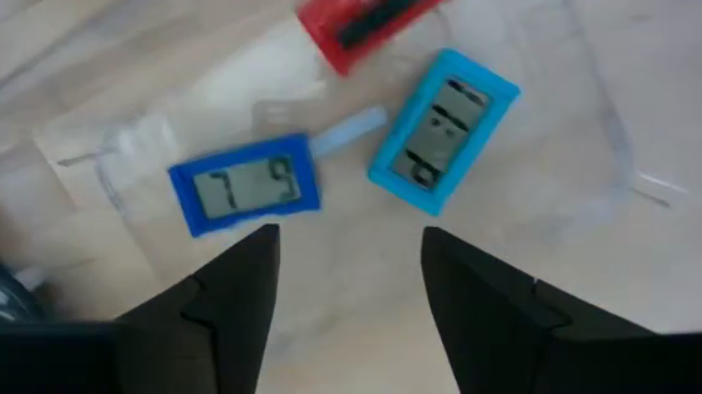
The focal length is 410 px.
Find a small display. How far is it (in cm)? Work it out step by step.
Location: (246, 183)
Edges: (178, 200), (314, 169)
Size in pixels = sqrt((314 - 178)**2 + (200 - 169)**2) = 139 px
Real size ~ 6.3 cm
Depth = focal length * real size / size in pixels = 410 * 6.3 / 139 = 18.6 cm
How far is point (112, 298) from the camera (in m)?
0.219
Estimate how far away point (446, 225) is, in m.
0.194
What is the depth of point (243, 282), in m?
0.073
